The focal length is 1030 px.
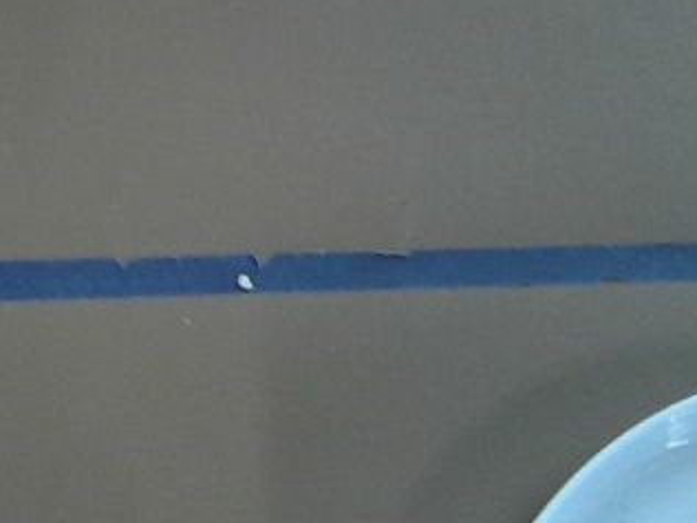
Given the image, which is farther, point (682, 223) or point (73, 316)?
point (682, 223)

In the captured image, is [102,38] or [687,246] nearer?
[102,38]

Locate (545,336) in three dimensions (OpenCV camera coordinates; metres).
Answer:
(0.047, 0.018, 0.255)

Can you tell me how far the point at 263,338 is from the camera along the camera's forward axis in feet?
0.779

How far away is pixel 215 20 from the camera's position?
25.1cm

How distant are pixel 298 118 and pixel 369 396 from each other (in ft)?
0.226

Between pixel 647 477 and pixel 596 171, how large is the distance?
0.076 m

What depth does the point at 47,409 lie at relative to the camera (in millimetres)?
222

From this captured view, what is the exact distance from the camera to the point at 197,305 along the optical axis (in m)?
0.235

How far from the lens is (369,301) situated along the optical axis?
246 mm

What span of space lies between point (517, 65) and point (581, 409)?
0.087m

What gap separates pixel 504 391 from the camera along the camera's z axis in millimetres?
250

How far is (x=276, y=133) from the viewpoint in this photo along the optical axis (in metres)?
0.249

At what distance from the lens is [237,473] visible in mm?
230

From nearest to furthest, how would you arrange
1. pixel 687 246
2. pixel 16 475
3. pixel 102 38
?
pixel 16 475, pixel 102 38, pixel 687 246

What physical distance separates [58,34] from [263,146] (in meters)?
0.056

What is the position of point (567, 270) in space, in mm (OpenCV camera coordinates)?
(53, 2, 260)

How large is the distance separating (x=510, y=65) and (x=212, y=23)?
76mm

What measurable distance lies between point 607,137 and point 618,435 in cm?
7.4

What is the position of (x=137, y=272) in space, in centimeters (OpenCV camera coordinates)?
(-4.9, 0.3, 23.3)

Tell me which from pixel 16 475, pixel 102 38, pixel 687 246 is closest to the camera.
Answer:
pixel 16 475

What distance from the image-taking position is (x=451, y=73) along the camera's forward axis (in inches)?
10.36

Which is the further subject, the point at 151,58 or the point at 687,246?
the point at 687,246
